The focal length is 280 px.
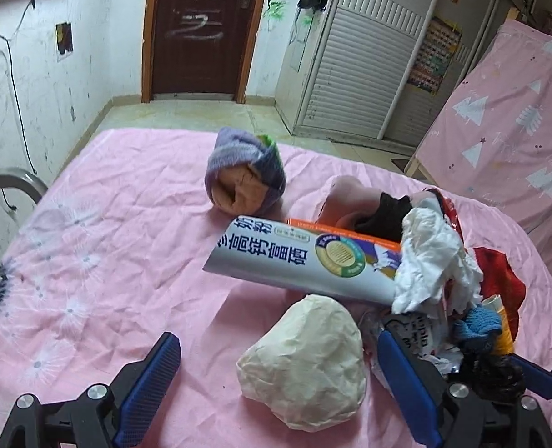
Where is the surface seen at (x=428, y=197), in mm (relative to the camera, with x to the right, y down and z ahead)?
(110, -22, 182)

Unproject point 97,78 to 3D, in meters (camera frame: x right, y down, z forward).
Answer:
(-1.302, -1.134, 1.553)

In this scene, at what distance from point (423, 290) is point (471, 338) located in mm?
61

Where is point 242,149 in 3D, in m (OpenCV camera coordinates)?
(-0.020, -0.046, 0.167)

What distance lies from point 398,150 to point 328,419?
2.536 metres

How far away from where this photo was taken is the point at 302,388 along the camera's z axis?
87mm

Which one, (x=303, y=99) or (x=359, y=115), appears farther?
(x=359, y=115)

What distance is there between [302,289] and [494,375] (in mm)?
128

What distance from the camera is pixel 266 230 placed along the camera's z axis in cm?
12.8

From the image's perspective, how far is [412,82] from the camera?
1.838 meters

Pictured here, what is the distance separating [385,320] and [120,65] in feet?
8.329

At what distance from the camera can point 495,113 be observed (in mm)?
1099

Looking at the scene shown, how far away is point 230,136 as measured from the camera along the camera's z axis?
173 mm

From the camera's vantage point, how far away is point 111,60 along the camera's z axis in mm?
1706

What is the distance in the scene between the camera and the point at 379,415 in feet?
0.351

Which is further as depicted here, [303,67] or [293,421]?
[303,67]

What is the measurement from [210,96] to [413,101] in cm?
172.2

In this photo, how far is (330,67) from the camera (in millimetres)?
1663

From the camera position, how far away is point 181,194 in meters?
0.191

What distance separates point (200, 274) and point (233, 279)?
0.019m

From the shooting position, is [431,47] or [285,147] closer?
[285,147]

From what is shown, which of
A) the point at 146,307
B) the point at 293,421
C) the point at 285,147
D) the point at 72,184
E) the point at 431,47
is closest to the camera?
the point at 293,421

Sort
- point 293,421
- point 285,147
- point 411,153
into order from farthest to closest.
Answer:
point 411,153 > point 285,147 > point 293,421
